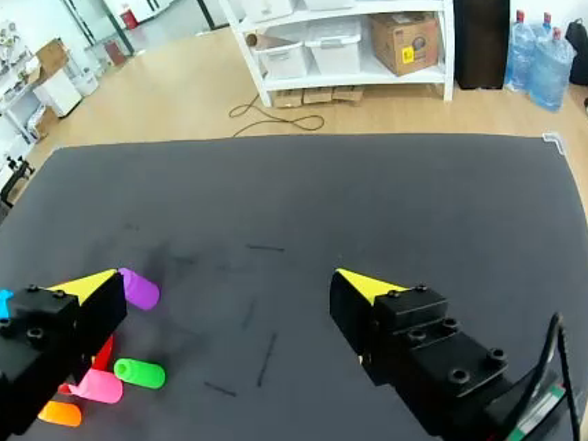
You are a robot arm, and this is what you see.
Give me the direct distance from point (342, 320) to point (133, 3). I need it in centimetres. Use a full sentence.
Taking depth into account, point (342, 320) and point (133, 3) are 445.2 cm apart.

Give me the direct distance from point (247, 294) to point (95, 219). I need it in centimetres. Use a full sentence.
Taking depth into account, point (247, 294) and point (95, 219) are 32.0 cm apart.

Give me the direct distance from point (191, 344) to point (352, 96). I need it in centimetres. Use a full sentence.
Taking depth into account, point (191, 344) and point (352, 96) are 152.1 cm apart.

